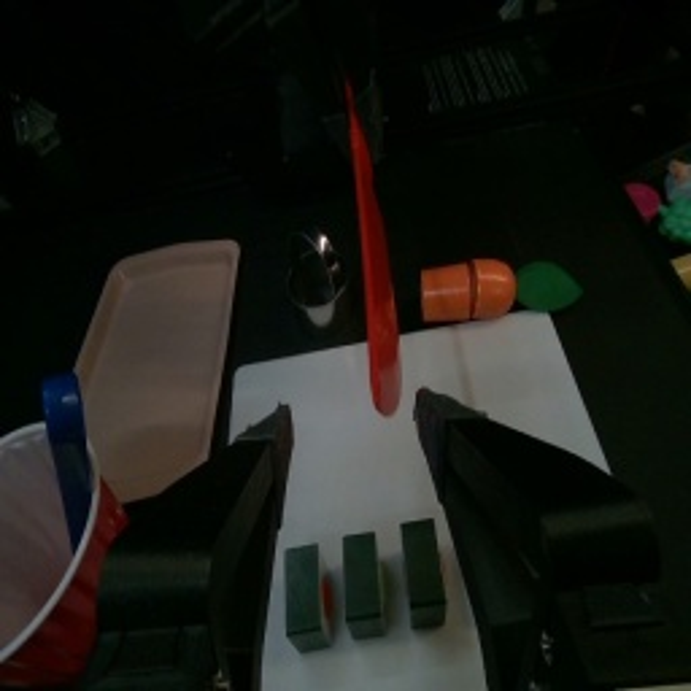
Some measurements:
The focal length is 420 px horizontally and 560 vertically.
The camera sees the pink tray at a depth of 39.2 centimeters.
Edge to edge, the sushi blocks span 1.9 centimeters.
The range from the camera to the sushi blocks is 22.6 centimeters.
